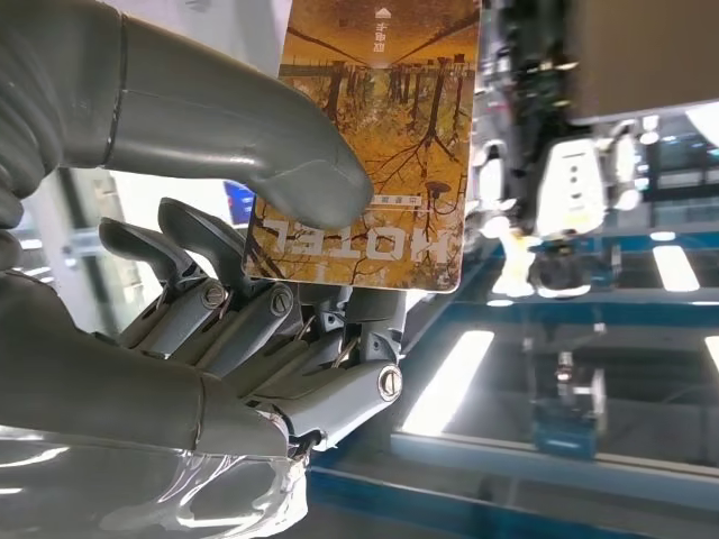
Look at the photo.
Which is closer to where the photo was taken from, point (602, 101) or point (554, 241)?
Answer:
point (602, 101)
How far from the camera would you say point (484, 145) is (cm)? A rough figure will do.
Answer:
235
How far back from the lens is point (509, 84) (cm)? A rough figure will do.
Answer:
238
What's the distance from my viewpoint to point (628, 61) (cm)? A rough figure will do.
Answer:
20
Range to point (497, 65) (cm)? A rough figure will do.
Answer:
240
